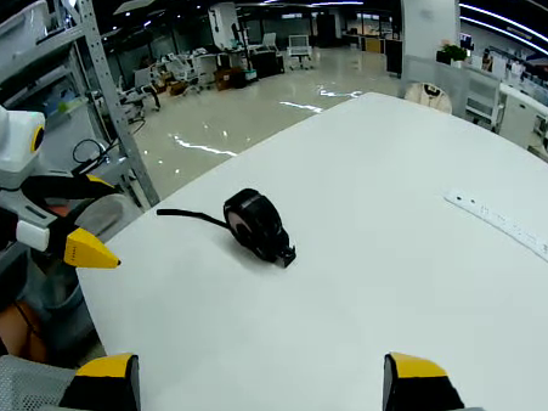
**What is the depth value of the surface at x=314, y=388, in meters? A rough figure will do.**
0.21 m

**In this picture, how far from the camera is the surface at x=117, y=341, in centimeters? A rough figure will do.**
27 cm

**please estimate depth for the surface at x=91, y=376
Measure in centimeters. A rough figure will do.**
7 cm

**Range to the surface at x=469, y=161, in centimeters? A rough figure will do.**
51 cm

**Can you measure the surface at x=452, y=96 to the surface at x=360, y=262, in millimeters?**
1465 mm

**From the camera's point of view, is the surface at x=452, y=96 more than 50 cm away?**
yes

